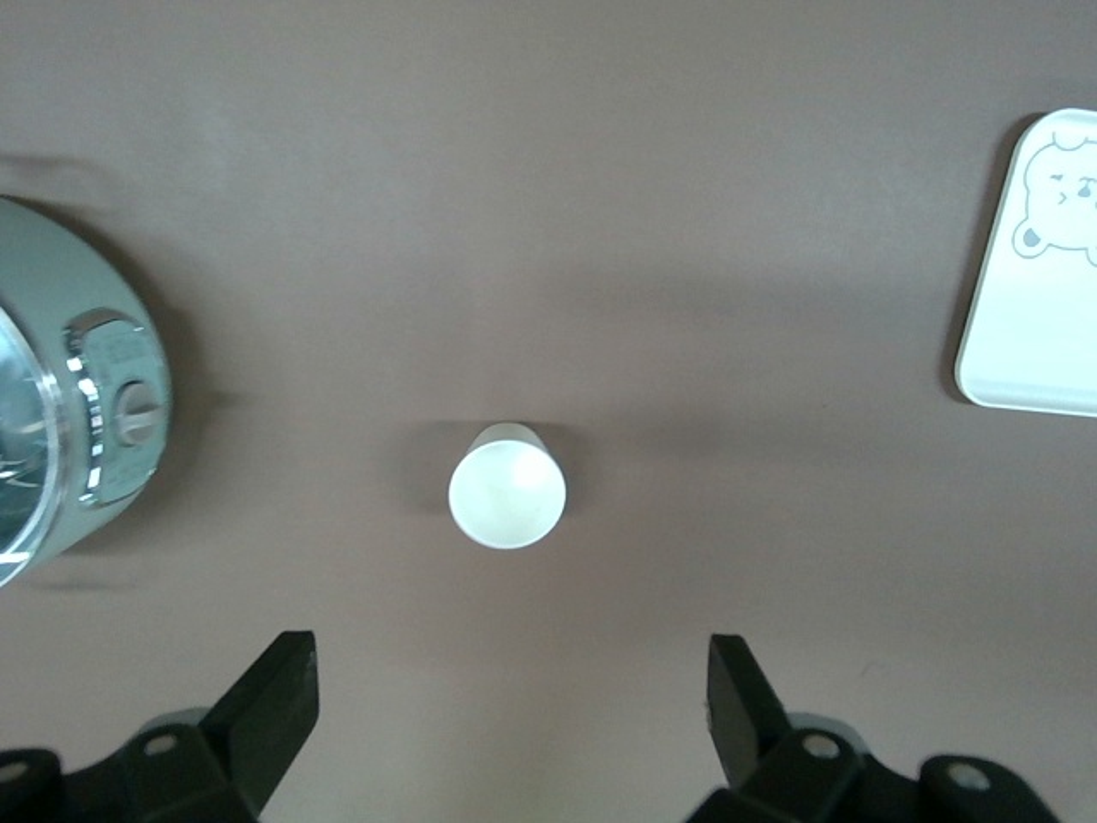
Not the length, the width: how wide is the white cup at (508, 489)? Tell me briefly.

Probably around 7.7 cm.

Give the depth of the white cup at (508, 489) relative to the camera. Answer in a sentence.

It's about 44.6 cm away.

